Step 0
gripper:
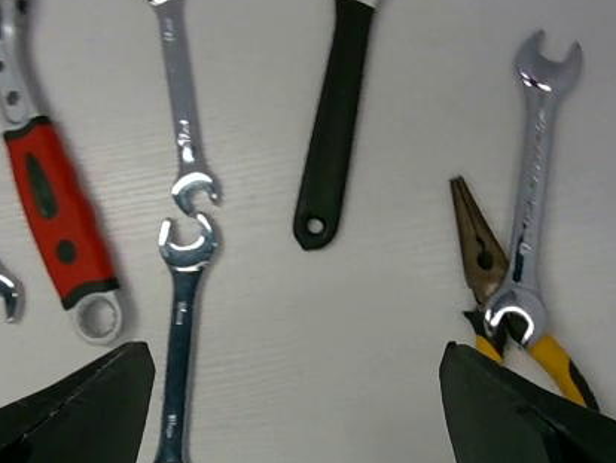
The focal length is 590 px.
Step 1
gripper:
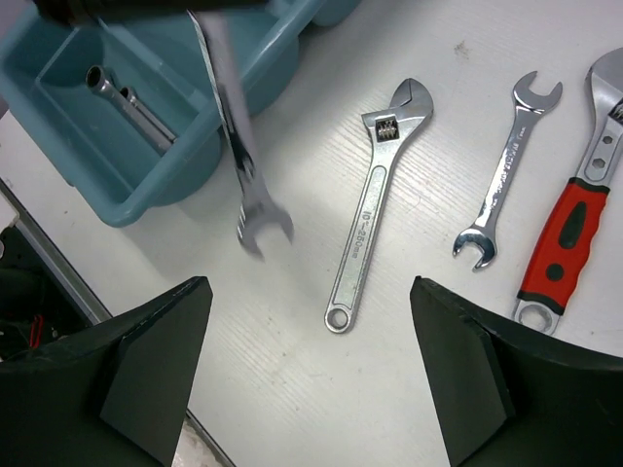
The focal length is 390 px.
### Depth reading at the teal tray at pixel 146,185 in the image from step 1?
12.8 in

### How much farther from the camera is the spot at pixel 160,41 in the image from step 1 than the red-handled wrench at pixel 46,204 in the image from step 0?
6.0 in

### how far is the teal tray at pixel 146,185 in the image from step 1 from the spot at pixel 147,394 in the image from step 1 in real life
10.3 in

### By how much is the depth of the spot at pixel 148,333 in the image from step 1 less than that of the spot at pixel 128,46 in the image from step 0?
9.4 in

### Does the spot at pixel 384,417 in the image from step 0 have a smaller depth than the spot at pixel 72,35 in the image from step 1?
Yep

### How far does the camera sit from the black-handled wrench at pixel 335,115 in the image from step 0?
12.1 in

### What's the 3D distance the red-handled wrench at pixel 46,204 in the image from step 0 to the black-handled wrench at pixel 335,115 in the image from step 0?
6.4 in

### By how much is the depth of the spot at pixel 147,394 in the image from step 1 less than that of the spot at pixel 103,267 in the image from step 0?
8.6 in

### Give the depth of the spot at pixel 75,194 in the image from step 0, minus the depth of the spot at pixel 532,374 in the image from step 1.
10.0 in

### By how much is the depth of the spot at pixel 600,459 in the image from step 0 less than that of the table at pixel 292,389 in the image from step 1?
10.7 in

